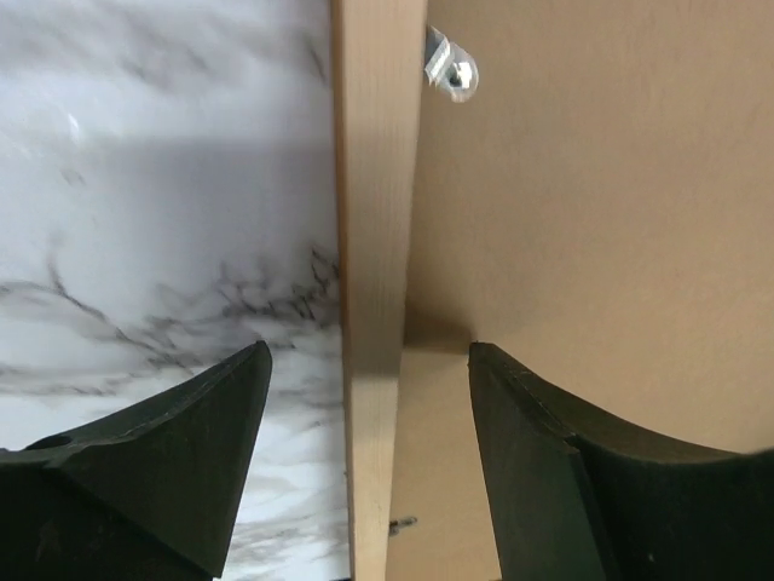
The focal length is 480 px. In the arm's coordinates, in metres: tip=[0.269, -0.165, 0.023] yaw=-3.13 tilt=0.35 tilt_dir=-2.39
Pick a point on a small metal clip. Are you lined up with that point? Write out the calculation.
Small metal clip: pixel (450, 67)
Going straight down, the gripper lands at: (369, 356)
Offset right in the image: about 0.023 m
Offset up in the image: about 0.082 m
Image right, in the arm's axes = (cos(yaw), sin(yaw)) = (cos(-3.13), sin(-3.13)) = (-1.000, -0.012)
Image up, in the arm's axes = (-sin(yaw), cos(yaw)) = (0.012, -1.000)
Move = offset right * image right + offset up * image up = 0.023 * (-1.000, -0.012) + 0.082 * (0.012, -1.000) = (-0.022, -0.082) m
Goal = tip + move = (0.269, -0.165) + (-0.022, -0.082) = (0.247, -0.247) m
Length of the move = sqrt((-0.022)^2 + (-0.082)^2) = 0.085 m
Lined up (within 0.02 m)? 0.085 >= 0.02, so no
